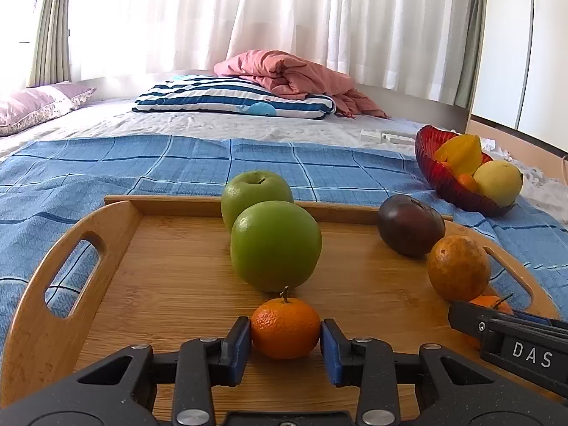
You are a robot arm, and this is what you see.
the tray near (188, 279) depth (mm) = 212
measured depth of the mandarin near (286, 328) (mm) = 144
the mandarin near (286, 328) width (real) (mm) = 34
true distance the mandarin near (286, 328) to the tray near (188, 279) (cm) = 9.7
